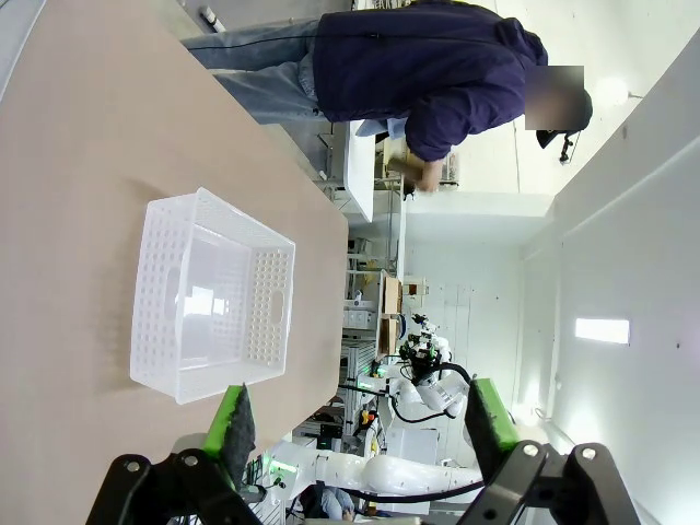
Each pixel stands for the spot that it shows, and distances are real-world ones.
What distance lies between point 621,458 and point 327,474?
228.5 cm

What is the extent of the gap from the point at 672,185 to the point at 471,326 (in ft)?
11.280

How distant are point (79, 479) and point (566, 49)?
5.238 m

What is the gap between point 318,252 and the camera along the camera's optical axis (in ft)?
3.292

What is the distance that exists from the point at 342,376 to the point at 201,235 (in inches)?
84.33

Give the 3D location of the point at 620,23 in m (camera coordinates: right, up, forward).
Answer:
(3.226, 2.912, 3.253)

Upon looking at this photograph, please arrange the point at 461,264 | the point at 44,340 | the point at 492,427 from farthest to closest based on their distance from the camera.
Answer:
the point at 461,264, the point at 44,340, the point at 492,427

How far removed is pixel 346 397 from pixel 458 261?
297.1cm

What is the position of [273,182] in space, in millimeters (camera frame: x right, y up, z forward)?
(-139, 159, 712)

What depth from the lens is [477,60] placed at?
886 millimetres

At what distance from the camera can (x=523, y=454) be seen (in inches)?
3.48

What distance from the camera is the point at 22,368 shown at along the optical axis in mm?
229

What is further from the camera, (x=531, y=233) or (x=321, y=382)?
(x=531, y=233)

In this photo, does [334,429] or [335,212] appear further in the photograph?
[334,429]

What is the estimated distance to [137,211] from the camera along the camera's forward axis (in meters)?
0.369

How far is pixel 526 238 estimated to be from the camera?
14.695ft

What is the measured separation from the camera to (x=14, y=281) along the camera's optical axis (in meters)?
0.226

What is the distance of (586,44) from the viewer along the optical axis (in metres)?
3.582

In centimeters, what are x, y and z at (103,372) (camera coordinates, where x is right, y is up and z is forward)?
(-23.8, -10.1, 32.4)

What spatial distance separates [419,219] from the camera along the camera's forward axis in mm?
4251

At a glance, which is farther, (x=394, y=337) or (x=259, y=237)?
(x=394, y=337)

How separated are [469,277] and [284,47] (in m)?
4.236

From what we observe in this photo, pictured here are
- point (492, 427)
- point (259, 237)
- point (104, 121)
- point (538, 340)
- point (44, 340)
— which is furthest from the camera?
point (538, 340)
